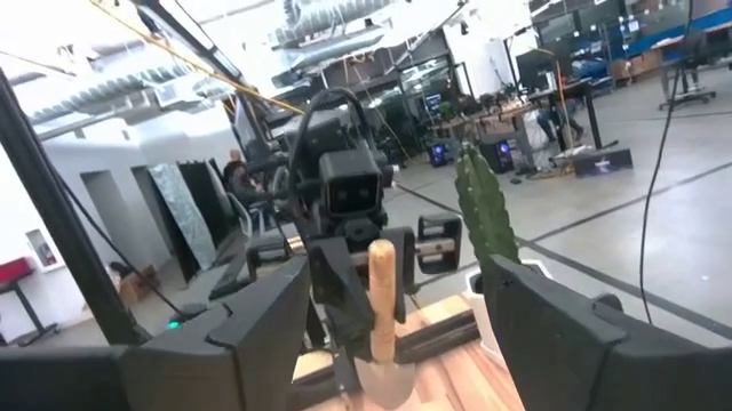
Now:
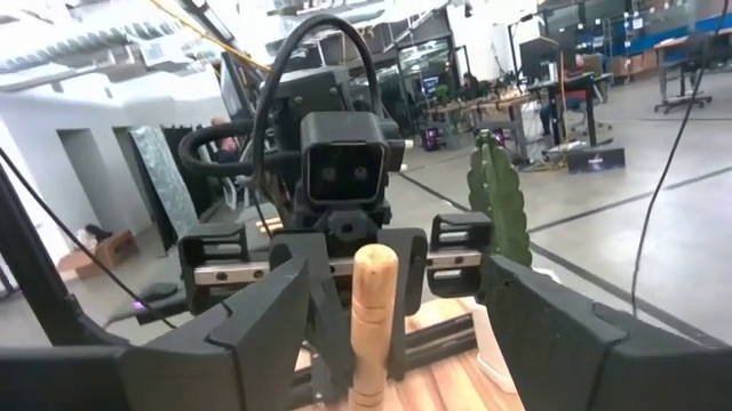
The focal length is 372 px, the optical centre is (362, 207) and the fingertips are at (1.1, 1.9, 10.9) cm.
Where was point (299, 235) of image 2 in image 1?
[327, 239]
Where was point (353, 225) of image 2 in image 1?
[363, 229]
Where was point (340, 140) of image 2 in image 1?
[348, 172]
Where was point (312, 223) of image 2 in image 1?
[334, 230]
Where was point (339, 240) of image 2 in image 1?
[354, 240]
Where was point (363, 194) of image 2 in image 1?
[366, 206]
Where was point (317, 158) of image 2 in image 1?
[334, 185]
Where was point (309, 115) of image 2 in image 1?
[325, 155]
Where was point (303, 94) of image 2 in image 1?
[318, 137]
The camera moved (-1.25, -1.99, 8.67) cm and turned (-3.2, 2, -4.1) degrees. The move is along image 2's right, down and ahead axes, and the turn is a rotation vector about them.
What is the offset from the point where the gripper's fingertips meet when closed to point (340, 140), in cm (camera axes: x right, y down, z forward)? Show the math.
Same point in image 1: (348, 172)
Lens distortion: small
Without the rotation = (348, 172) rotated by (3.2, -2, 4.1) degrees = (338, 149)
Shift in y = 149 − 140 = 9 px, too small to triangulate
Depth ≈ 20.2 cm
Right of the camera = (x − centre x) × depth / focal length = (340 − 362) × 20.2 / 372 = -1.2 cm
Down from the camera = (y − centre y) × depth / focal length = (140 − 207) × 20.2 / 372 = -3.6 cm
From the fingertips = (right, down, depth) − fingertips = (-1.2, -3.6, 20.2) − (1.1, 1.9, 10.9) = (-2.3, -5.5, 9.3) cm
Between the fingers? no
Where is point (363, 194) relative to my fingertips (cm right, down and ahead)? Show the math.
Same point in image 1: (366, 206)
Lens distortion: small
Without the rotation = (366, 206) rotated by (3.2, -2, 4.1) degrees = (354, 185)
Shift in x = 354 − 363 = -9 px, too small to triangulate
Depth ≈ 23.3 cm
Right of the camera = (x − centre x) × depth / focal length = (363 − 362) × 23.3 / 372 = 0.1 cm
Down from the camera = (y − centre y) × depth / focal length = (194 − 207) × 23.3 / 372 = -0.8 cm
From the fingertips = (right, down, depth) − fingertips = (0.1, -0.8, 23.3) − (1.1, 1.9, 10.9) = (-1.0, -2.7, 12.4) cm
Between the fingers? no
